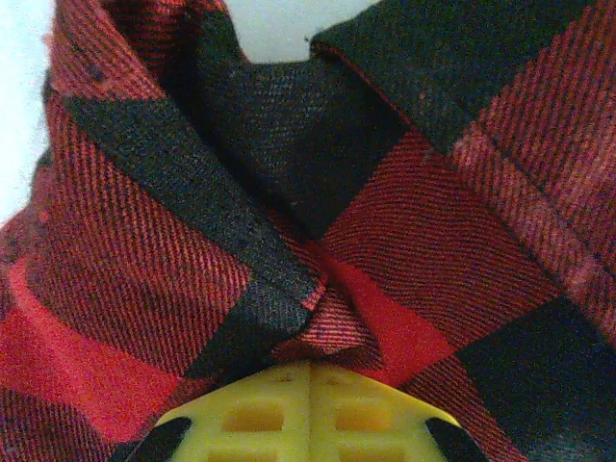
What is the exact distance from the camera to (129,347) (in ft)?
0.256

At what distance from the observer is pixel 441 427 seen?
0.199 ft

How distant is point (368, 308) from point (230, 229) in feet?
0.112

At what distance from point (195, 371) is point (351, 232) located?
0.144ft

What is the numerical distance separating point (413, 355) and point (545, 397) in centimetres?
2.6

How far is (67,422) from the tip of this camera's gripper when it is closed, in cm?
6.2

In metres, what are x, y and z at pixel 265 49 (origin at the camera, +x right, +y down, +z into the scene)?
(-0.008, -0.037, 0.075)

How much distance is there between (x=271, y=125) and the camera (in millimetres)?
70

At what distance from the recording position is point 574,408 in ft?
0.242

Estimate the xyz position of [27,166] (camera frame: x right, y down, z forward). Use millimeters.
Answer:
(-66, -16, 88)

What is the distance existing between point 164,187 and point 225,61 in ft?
0.084

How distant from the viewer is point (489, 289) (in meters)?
0.073

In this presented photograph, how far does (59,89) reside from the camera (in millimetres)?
64

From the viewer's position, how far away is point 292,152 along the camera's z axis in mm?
71

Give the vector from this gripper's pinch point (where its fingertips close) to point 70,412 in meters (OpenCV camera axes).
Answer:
(-0.060, 0.008, 0.000)

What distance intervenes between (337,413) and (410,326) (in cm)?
2.5

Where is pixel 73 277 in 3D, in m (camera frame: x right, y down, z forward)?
(-0.045, 0.008, 0.073)

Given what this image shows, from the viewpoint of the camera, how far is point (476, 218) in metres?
0.070

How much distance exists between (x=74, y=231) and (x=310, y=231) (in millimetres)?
45

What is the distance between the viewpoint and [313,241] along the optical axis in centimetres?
8.1

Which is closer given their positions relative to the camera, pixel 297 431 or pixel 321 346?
pixel 297 431

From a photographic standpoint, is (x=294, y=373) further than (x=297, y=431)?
Yes

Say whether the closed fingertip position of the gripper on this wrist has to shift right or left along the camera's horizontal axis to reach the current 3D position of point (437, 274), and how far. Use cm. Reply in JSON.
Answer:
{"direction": "right", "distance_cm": 2.5}
